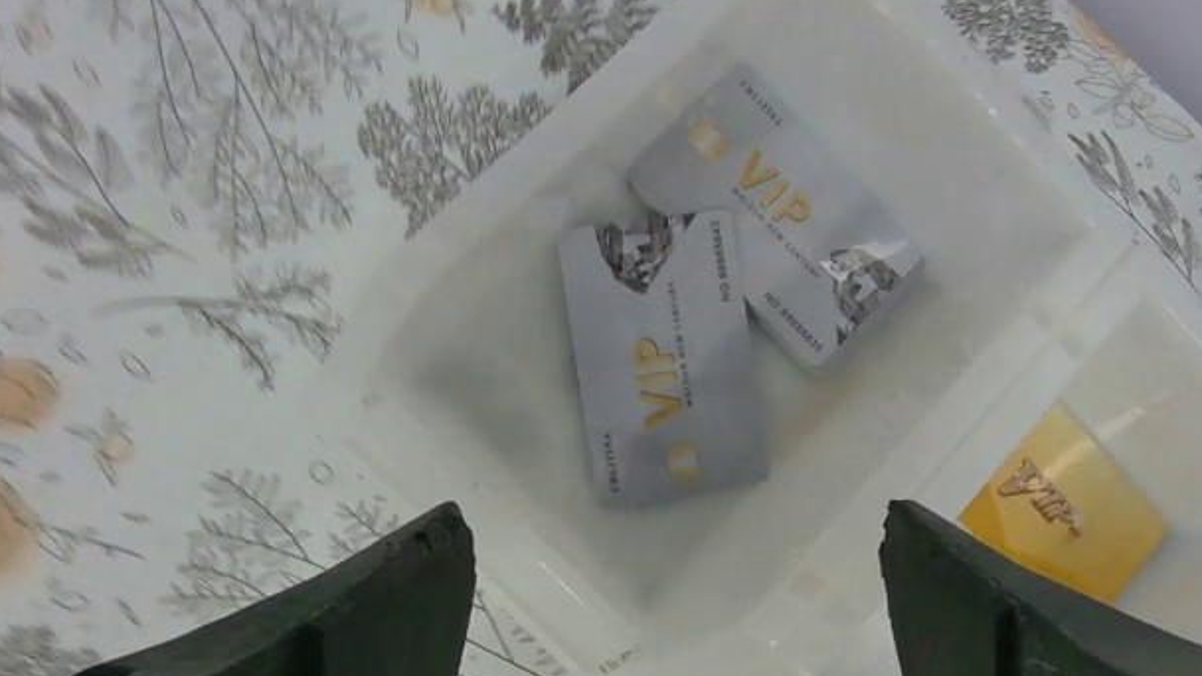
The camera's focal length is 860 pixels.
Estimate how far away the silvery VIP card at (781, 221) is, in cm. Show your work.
Physical span ≈ 8.8 cm
Endpoints: (683, 116), (873, 319)
Span in pixels = √((873 - 683)² + (319 - 116)²) = 278 px
Distance from the camera = focal length × physical span / span in pixels = 860 × 8.8 / 278 = 27.2 cm
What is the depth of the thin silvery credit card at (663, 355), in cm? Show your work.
Physical span ≈ 8.4 cm
Endpoints: (642, 222), (685, 492)
Span in pixels = √((685 - 642)² + (492 - 222)²) = 273 px
Distance from the camera = focal length × physical span / span in pixels = 860 × 8.4 / 273 = 26.5 cm
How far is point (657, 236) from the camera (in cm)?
26.4
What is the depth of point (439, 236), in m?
0.24
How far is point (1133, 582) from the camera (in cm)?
28.8
